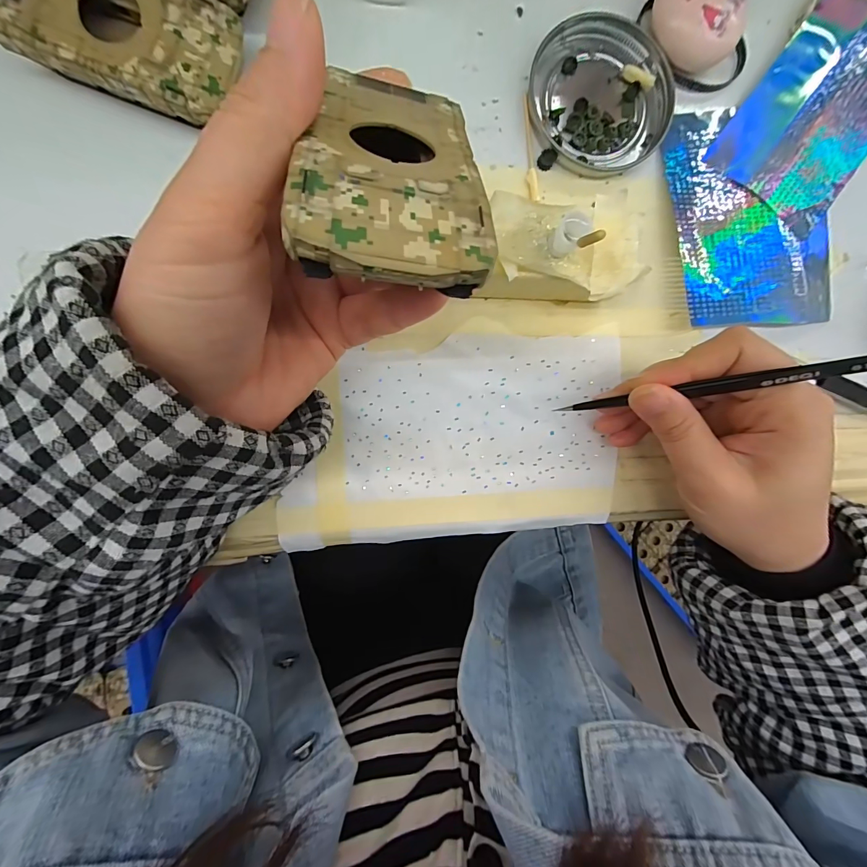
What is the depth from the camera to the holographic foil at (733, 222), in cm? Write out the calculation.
Edges: (729, 109), (729, 325)
Actual size across the line of sight ~ 12.2 cm
Apparent size = 325 - 109 = 216 px
Focal length ~ 380 px
Depth = focal length * actual size / apparent size = 380 * 12.2 / 216 = 21.5 cm
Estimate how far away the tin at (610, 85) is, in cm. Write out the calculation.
Edges: (601, 11), (601, 178)
Actual size across the line of sight ~ 9.1 cm
Apparent size = 178 - 11 = 167 px
Depth = focal length * actual size / apparent size = 380 * 9.1 / 167 = 20.7 cm
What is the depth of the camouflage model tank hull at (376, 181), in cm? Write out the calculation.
Edges: (388, 82), (388, 283)
Actual size across the line of sight ~ 5.5 cm
Apparent size = 283 - 82 = 201 px
Depth = focal length * actual size / apparent size = 380 * 5.5 / 201 = 10.4 cm
